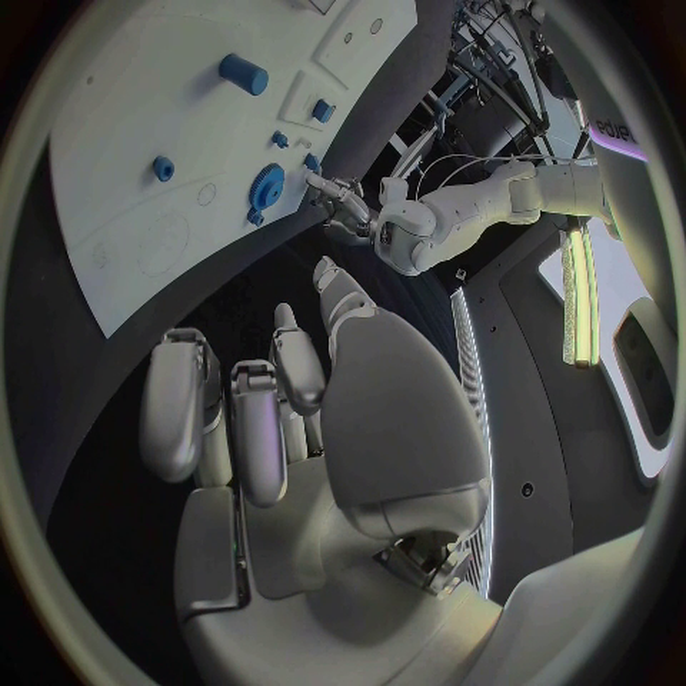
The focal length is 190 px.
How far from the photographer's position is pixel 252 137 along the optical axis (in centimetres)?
14.7

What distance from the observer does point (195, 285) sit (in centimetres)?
24.0

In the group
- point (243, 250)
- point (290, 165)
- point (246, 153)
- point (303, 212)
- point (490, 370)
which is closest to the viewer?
point (246, 153)

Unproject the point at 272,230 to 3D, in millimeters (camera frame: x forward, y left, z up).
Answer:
(368, 140, 191)

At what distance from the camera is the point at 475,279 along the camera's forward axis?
2.228 metres

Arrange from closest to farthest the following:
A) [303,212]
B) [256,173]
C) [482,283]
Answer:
1. [256,173]
2. [303,212]
3. [482,283]

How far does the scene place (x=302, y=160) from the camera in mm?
259

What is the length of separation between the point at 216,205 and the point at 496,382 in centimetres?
190.2

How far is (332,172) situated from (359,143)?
0.096 meters

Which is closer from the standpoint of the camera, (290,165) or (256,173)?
(256,173)

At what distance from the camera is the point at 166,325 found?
0.217 meters

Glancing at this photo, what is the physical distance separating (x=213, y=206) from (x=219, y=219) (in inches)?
0.96

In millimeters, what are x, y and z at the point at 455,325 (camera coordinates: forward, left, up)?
(2106, -1440, 177)

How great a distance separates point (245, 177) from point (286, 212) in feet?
0.574

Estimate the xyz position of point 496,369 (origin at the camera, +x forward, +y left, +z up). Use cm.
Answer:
(135.1, -139.8, -18.7)

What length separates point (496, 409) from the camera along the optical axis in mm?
1174

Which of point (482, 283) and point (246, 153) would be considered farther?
point (482, 283)

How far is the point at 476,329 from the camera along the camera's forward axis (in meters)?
1.786

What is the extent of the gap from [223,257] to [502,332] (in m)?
2.174

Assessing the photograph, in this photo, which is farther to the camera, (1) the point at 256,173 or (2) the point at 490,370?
(2) the point at 490,370

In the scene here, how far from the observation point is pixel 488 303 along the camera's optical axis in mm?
1823

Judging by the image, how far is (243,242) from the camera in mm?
298

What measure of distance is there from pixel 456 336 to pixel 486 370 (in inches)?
24.55
